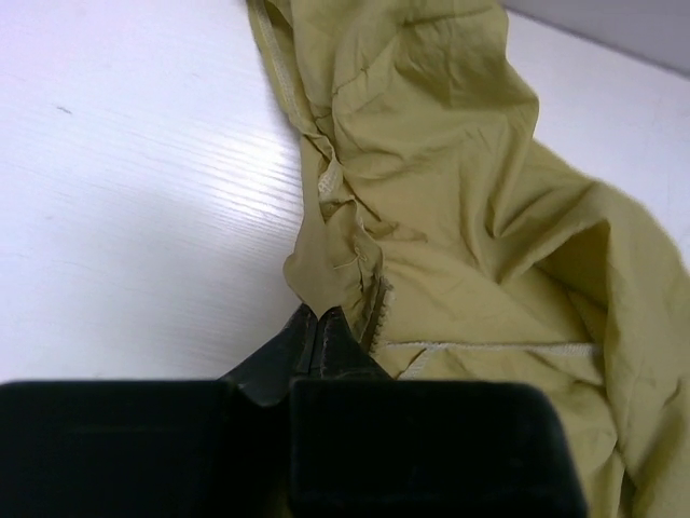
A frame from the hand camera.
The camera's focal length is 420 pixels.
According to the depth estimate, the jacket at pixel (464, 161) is 231 mm from the camera.
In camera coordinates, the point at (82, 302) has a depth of 225 mm.
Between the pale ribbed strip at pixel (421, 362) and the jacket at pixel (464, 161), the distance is 112 mm.
